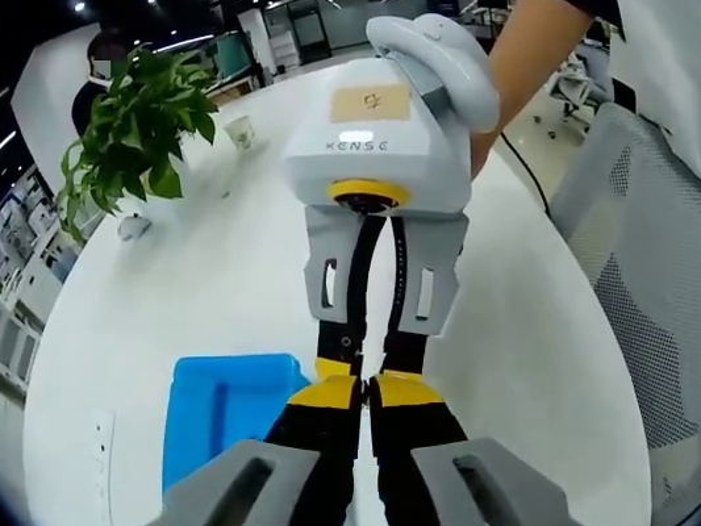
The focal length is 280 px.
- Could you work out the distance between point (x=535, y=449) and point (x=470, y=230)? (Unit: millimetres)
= 230
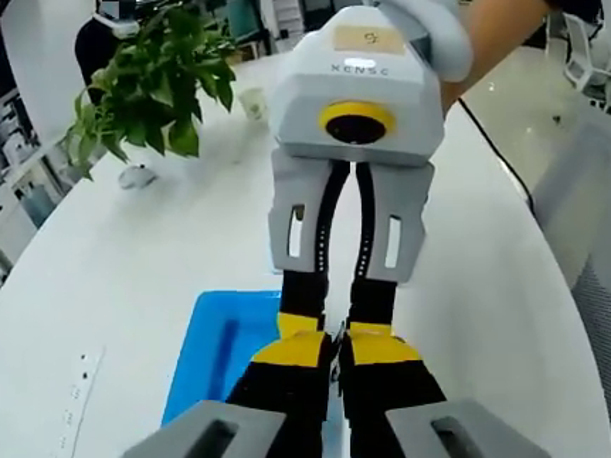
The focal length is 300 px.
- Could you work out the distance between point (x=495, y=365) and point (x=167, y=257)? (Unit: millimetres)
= 444
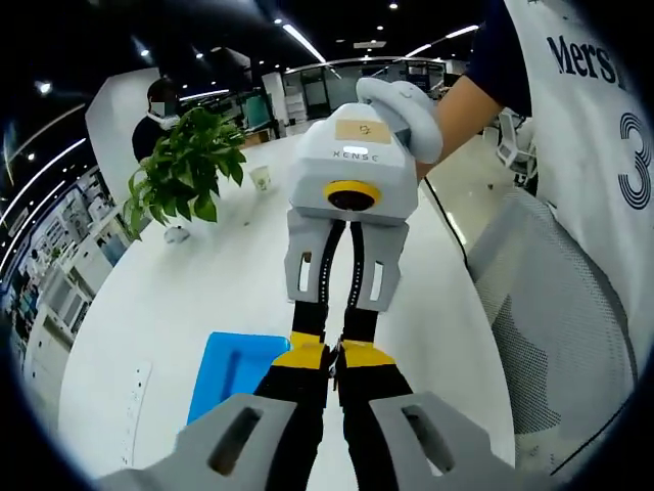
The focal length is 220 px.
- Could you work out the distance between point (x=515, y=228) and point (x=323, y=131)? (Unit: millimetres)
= 315
